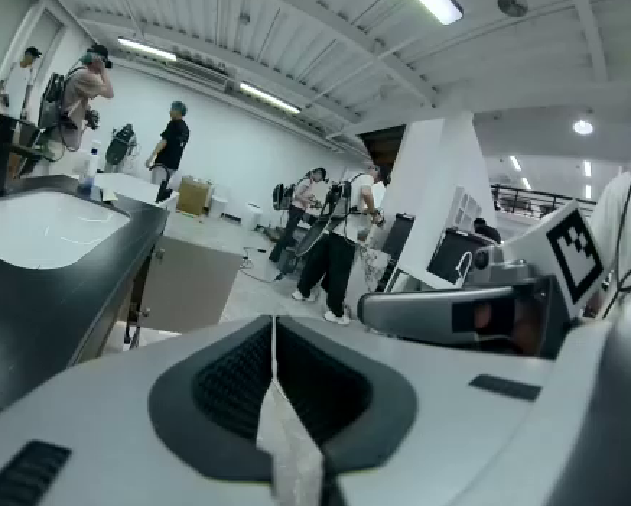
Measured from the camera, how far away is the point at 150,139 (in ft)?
10.974

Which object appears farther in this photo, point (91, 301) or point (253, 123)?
point (253, 123)

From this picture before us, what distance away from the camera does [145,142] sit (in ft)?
10.857

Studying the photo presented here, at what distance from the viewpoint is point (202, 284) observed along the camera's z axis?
0.846 m

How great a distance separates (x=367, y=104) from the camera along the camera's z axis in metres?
3.191

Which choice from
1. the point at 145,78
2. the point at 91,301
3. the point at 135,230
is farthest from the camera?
the point at 145,78

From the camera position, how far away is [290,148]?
187.42 inches

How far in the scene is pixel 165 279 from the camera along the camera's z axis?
0.750 metres

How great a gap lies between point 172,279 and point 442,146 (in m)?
2.716

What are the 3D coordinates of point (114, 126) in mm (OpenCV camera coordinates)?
(-4168, -2566, 2857)

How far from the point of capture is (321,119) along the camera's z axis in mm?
4184

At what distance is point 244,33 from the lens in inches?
76.68

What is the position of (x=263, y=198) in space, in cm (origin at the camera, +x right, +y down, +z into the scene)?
(-119.7, -126.0, 489.0)

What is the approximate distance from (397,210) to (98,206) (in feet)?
10.228

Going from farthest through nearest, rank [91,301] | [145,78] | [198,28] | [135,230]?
[145,78] → [198,28] → [135,230] → [91,301]

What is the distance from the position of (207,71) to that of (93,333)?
186.10 inches

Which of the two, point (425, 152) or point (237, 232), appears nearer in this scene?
point (425, 152)

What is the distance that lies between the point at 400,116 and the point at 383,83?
54.1cm

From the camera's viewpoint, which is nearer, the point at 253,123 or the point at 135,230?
the point at 135,230

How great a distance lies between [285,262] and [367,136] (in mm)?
3045

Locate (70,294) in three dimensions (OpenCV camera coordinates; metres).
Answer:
(-0.309, 0.073, 0.178)

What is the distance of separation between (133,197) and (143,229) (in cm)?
117.9

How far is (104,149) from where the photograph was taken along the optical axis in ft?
9.568
